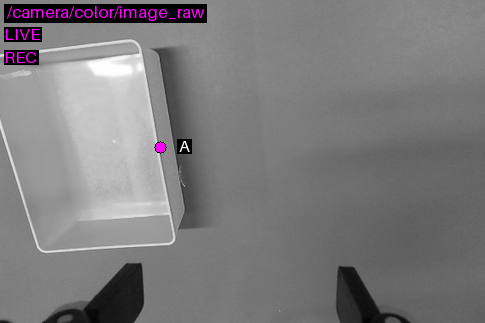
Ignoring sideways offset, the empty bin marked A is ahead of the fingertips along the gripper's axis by 36.6 centimetres.
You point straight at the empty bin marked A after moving 15.0 centimetres to the left and 5.0 centimetres up.
